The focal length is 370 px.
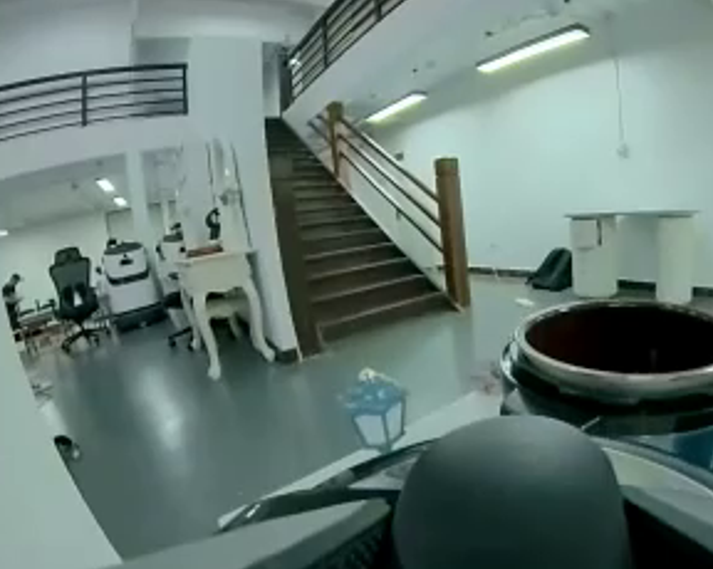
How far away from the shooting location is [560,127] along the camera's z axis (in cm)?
318.6

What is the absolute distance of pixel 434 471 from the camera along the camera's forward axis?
96 mm

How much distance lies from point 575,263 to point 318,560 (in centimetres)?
332.0

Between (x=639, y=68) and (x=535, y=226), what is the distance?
6.225 feet

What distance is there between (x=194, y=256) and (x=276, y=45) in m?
5.495

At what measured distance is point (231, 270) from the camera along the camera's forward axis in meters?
2.535

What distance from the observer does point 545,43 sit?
102.05 inches

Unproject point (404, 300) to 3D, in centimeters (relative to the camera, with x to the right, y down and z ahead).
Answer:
(40.1, 13.4, 319.4)

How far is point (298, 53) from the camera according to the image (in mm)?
5753

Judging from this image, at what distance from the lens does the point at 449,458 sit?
0.316 feet

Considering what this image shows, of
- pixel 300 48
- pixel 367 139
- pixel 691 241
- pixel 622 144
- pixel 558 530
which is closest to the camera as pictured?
pixel 558 530

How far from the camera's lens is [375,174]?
4.344 metres

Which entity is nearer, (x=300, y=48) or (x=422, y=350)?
(x=422, y=350)

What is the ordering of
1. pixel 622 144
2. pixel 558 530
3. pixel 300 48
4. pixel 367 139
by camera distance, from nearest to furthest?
pixel 558 530, pixel 622 144, pixel 367 139, pixel 300 48

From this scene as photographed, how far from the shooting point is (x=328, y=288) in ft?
10.298

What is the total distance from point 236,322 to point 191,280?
1.158 m

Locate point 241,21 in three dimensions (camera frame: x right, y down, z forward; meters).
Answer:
(-2.229, -4.453, 6.084)

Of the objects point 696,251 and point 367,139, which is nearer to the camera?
point 696,251

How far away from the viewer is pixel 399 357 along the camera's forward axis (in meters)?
2.285

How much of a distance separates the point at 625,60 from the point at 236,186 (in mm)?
3314

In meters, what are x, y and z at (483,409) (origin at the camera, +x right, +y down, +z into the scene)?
(0.214, 0.221, 0.603)

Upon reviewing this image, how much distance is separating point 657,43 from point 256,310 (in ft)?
12.389

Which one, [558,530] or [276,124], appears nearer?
[558,530]
